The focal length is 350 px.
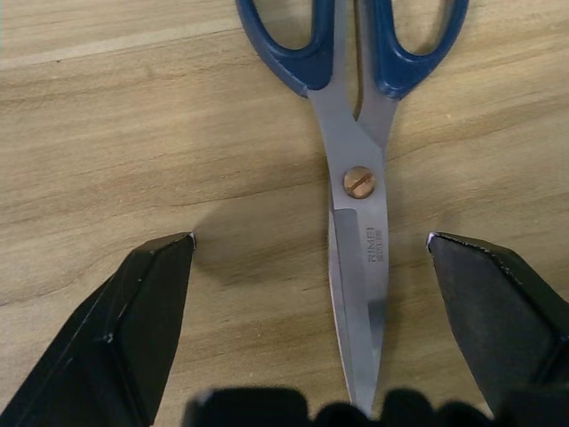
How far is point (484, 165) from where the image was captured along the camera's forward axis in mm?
114

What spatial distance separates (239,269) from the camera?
0.109 meters

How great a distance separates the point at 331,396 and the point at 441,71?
0.363 ft

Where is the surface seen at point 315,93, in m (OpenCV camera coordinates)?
(0.009, -0.037, 0.106)

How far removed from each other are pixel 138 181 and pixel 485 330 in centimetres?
10.3

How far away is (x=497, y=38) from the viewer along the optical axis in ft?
0.389

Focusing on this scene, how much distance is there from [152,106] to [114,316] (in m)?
0.073

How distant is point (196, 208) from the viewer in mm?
110

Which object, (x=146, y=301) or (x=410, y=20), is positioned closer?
(x=146, y=301)

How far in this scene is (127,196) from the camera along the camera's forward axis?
109 mm

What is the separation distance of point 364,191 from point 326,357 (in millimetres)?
51

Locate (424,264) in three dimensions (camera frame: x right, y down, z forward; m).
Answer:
(0.044, 0.015, 0.110)

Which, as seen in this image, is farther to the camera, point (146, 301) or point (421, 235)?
point (421, 235)

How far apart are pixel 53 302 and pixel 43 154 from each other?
0.047m

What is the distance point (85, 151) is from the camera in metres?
0.110

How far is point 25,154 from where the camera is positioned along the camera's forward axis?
109 millimetres

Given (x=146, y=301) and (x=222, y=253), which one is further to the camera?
(x=222, y=253)

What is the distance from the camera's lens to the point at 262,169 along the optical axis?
111 millimetres

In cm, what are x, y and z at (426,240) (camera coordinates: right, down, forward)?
(4.5, 0.8, 11.1)

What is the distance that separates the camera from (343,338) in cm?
10.3

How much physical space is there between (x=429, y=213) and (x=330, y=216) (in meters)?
0.033
